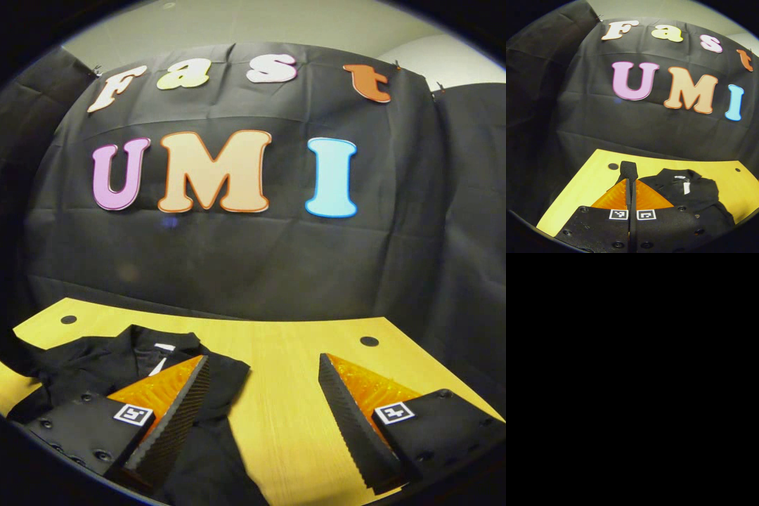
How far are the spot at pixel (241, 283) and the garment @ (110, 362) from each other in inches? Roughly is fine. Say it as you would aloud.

Twenty inches

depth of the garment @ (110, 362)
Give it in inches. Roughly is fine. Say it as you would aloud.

Fourteen inches

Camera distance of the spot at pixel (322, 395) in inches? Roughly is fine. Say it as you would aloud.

Thirteen inches

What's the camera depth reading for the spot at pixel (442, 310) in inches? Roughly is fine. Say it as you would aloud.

Twenty-six inches

